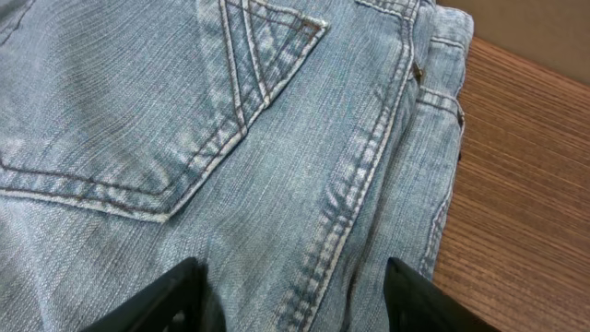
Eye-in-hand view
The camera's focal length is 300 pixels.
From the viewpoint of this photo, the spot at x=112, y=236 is 10.1 centimeters away.
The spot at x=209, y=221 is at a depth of 10.8 centimeters.
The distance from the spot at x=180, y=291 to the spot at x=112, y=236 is 4.0 centimeters.
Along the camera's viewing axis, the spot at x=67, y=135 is 11.5 centimeters out.
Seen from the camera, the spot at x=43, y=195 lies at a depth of 10.2 centimeters.
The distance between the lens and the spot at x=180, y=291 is 7.8 centimeters.
